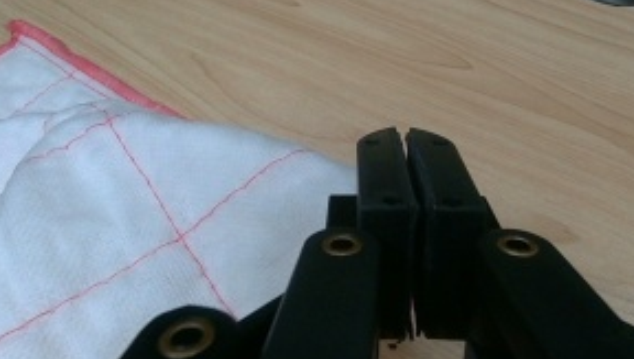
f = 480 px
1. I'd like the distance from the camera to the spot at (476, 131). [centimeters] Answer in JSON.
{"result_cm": 20.0}
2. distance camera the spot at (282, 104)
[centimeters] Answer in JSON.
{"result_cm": 21.8}
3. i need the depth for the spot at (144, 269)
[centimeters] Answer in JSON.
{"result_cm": 16.8}
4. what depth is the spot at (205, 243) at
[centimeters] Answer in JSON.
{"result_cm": 17.0}
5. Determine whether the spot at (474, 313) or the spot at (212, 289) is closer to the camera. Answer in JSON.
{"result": "spot at (474, 313)"}
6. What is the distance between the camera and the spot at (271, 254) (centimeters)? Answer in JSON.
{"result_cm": 16.4}
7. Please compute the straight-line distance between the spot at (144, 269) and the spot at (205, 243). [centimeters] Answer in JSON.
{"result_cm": 2.2}
